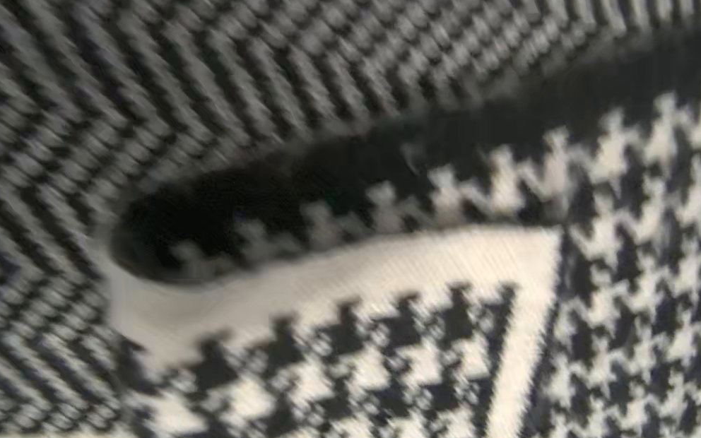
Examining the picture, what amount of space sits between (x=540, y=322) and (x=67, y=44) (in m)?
0.158

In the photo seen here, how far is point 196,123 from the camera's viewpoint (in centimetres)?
12.5

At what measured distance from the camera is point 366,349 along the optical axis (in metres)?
0.150

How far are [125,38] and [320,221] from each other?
0.063m

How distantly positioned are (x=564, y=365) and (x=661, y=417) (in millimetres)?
70

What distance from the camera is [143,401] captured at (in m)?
0.135

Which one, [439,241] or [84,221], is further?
[439,241]

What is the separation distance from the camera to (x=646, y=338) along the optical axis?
0.184 metres

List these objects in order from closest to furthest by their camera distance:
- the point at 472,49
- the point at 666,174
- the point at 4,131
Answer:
1. the point at 4,131
2. the point at 472,49
3. the point at 666,174

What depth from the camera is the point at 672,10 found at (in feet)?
0.486

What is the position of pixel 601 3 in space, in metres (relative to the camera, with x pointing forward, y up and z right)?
(0.142, 0.056, 0.071)

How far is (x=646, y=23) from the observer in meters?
0.147

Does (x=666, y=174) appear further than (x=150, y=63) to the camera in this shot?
Yes

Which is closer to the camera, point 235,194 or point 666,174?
point 235,194

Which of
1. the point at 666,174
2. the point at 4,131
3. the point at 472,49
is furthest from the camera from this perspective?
the point at 666,174

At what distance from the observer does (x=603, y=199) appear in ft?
0.519

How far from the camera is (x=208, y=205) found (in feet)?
0.424

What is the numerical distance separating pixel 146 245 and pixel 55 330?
0.120 ft

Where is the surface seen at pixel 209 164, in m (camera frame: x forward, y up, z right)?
(0.128, 0.013, -0.037)

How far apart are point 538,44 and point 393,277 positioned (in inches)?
2.91

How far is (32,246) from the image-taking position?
0.402 feet

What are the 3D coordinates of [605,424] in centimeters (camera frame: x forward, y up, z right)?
(19.7, -8.2, 10.8)

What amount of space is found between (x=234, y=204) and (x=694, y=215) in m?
0.156
